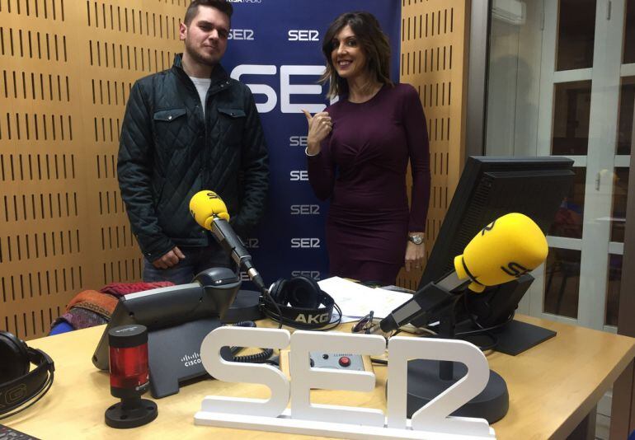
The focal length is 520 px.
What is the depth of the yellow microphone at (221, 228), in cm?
134.8
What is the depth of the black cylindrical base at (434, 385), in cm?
99.5
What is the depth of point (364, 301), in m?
1.656
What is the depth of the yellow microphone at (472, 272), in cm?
87.2
